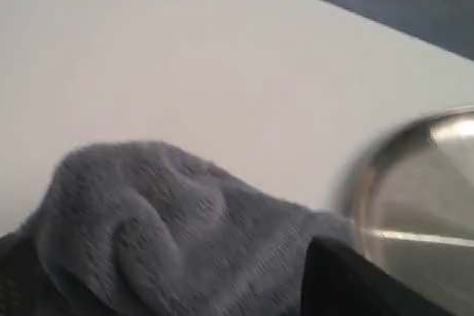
Query: In this wrist-cam shot, is the plate @ (433, 195) on the left or the right side of the fingers? Tell me briefly.
Result: The plate @ (433, 195) lies to the gripper's right.
Query: How far ahead, along the approach direction, is the plate @ (433, 195) from the gripper fingers? In centimeters, please. Answer in a sentence.
Result: In the pointing direction, the distance still to close between the jaws and the plate @ (433, 195) is 24.5 cm.
